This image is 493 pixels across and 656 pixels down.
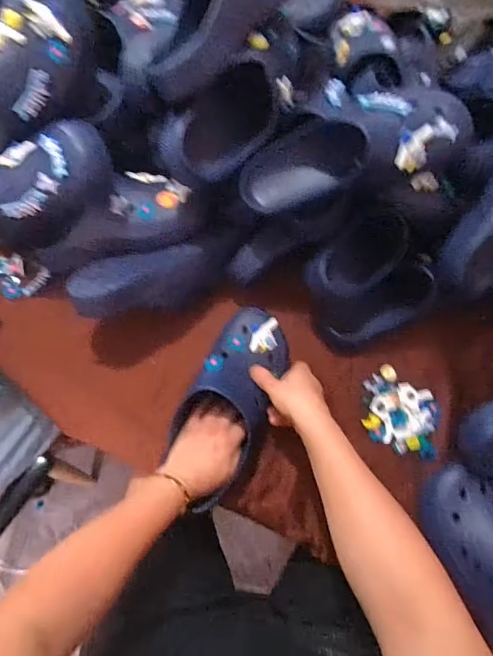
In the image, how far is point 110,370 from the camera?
0.66 m

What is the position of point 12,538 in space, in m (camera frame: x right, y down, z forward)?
(-0.596, 0.539, 1.091)

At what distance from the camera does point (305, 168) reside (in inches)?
22.15

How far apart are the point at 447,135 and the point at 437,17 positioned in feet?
2.10

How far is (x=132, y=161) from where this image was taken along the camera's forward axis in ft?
2.13

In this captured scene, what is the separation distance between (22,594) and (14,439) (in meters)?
0.43

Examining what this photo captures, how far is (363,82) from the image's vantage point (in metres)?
0.67

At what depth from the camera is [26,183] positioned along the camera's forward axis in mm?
573

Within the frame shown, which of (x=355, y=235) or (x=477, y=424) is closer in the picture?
(x=477, y=424)

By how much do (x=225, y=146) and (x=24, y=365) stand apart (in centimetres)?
44.5

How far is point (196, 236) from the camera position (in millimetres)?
645

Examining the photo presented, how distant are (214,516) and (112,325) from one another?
0.34 metres

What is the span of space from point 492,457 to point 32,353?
66.1 cm

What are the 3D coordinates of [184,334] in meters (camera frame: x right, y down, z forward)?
(-0.099, 0.010, 0.678)

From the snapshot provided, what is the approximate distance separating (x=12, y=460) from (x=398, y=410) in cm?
63.5

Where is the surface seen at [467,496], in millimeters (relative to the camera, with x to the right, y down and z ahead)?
(278, 212, 538)

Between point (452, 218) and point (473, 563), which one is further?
point (452, 218)

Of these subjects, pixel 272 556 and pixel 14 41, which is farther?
pixel 272 556

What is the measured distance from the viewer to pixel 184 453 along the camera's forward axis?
0.55 meters

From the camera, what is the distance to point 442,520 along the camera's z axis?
547 mm

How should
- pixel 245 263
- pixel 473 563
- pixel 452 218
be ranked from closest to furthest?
pixel 473 563 < pixel 452 218 < pixel 245 263

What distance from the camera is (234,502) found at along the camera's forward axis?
1.887 ft

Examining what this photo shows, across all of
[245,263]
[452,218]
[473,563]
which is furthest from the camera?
[245,263]
